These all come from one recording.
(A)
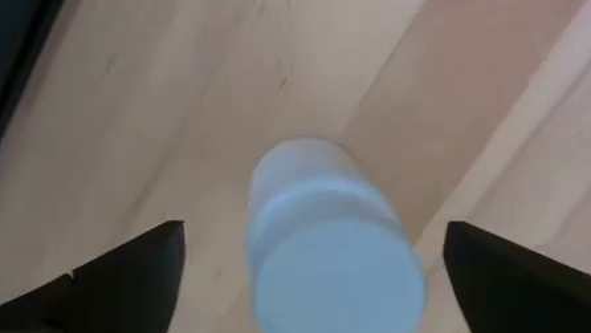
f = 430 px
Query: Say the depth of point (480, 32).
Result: 14.4 centimeters
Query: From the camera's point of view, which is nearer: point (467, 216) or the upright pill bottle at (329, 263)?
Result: the upright pill bottle at (329, 263)
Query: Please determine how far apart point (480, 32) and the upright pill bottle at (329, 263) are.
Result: 10.3 centimeters
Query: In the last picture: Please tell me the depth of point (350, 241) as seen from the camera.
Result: 8.1 centimeters
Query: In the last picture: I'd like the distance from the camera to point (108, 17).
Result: 13.5 centimeters
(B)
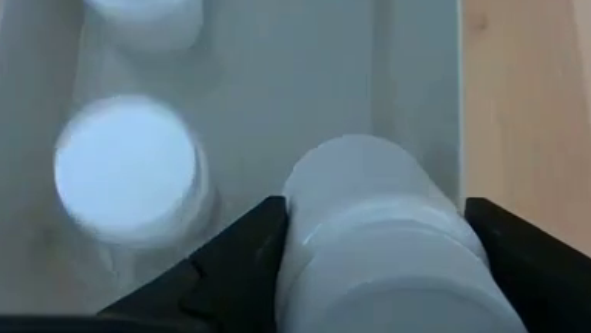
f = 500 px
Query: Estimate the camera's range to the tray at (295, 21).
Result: 22.3 centimeters
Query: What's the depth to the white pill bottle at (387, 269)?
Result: 7.1 centimeters
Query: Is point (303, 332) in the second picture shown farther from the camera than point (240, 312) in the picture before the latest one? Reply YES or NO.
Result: NO
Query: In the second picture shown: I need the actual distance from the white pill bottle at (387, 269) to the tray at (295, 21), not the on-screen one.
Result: 17.2 centimeters
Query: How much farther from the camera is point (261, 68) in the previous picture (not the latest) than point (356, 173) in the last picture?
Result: 3.6 centimeters
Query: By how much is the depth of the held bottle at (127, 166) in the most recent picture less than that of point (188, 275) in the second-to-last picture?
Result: 2.3 centimeters
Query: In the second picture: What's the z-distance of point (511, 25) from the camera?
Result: 23.3 centimeters
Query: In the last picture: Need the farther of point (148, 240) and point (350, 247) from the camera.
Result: point (148, 240)
